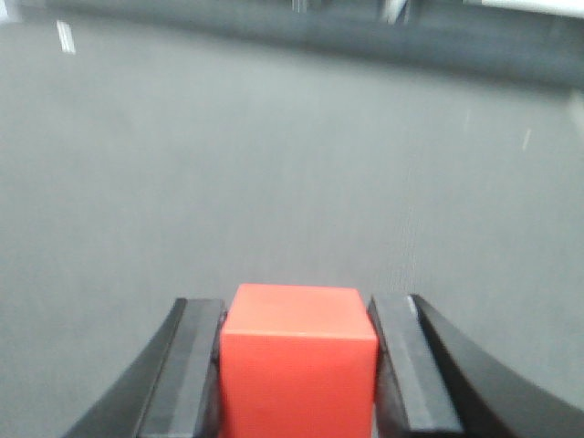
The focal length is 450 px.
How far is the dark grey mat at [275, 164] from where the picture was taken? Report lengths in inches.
24 in.
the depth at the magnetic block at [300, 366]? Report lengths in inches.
4 in.
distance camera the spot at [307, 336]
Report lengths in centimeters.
9 cm.
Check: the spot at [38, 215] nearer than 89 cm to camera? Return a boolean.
True
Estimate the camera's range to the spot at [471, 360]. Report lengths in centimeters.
9 cm.
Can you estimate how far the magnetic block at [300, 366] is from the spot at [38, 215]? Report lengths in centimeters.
48 cm.
